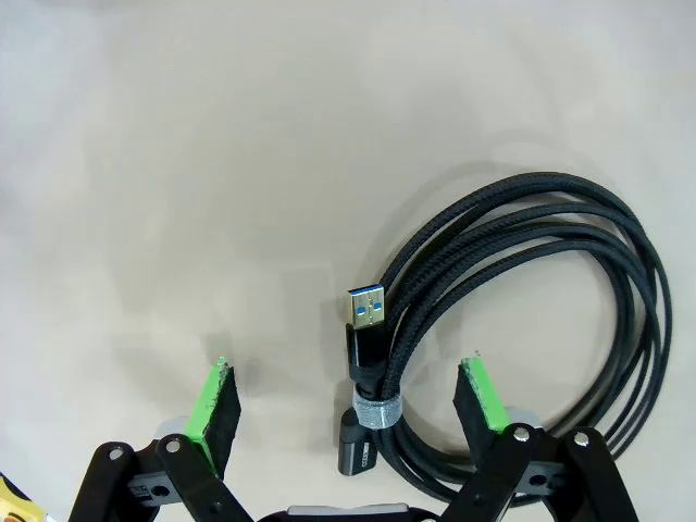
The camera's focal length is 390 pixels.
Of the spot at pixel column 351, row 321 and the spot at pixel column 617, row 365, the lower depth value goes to the spot at pixel column 351, row 321.
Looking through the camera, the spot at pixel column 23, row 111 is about 11.6 centimetres away.
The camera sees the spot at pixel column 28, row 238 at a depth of 13.1 centimetres.
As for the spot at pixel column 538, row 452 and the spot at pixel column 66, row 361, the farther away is the spot at pixel column 66, row 361.
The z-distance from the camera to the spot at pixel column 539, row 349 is 15.8 centimetres.
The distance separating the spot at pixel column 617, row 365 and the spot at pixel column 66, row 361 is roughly 26.7 centimetres.
